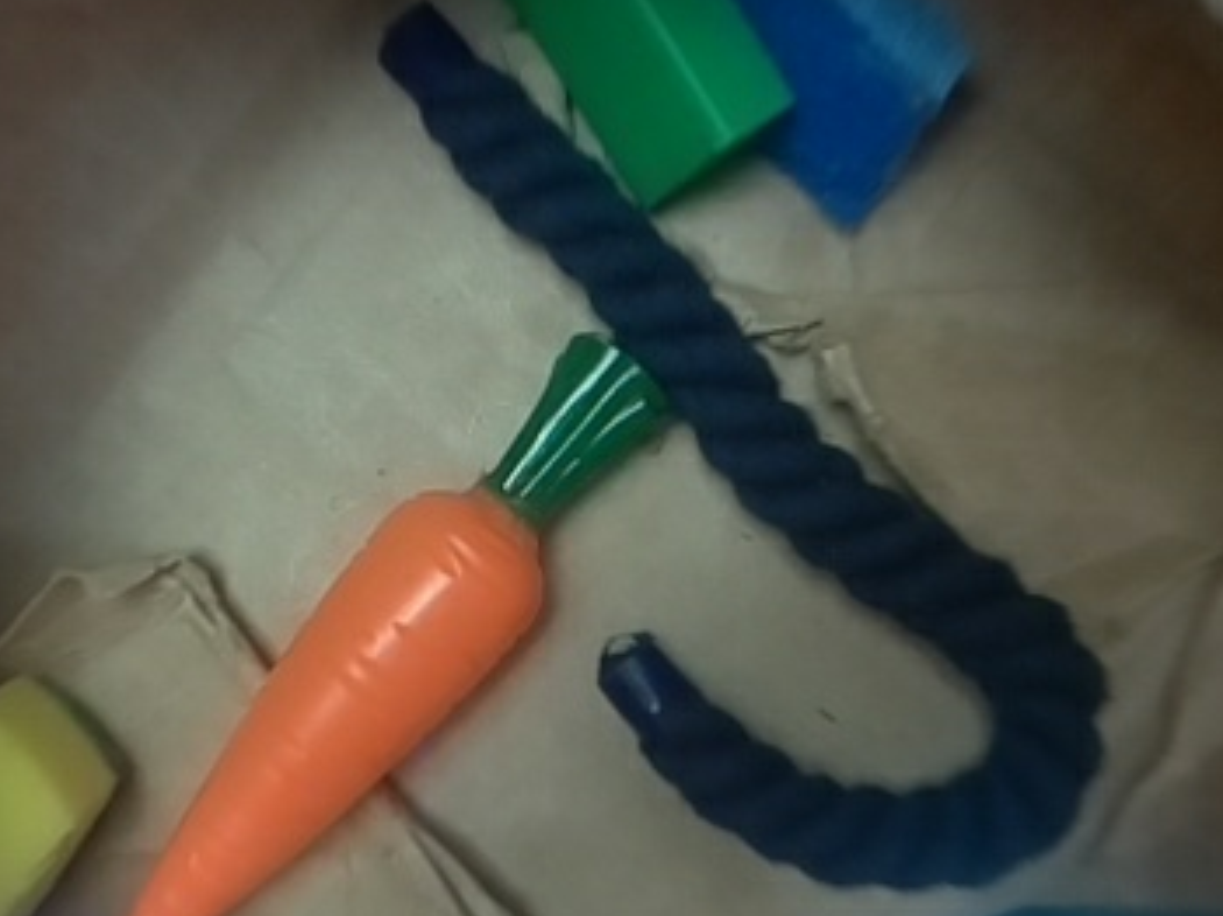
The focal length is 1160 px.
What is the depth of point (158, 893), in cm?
18.3
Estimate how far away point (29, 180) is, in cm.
17.2
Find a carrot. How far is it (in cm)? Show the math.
Location: (428, 610)
Edge pixels: (314, 613), (441, 722)
Apparent size = sqrt((441 - 314)**2 + (722 - 613)**2) = 167 px
True size ~ 2.6 cm
Depth = focal length * true size / apparent size = 1160 * 2.6 / 167 = 18.1 cm
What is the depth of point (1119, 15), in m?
0.167
